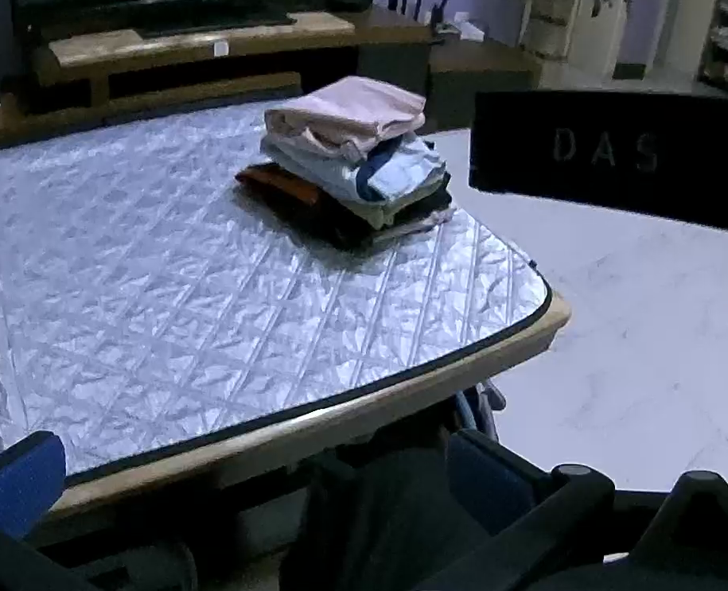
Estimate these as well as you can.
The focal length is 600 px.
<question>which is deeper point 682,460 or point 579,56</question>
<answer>Point 579,56</answer>
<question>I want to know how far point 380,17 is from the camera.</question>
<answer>1.717 meters</answer>
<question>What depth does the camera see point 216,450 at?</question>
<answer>0.485 meters</answer>
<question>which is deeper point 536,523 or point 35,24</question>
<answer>Point 35,24</answer>
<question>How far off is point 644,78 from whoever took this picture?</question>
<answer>3.244 meters</answer>
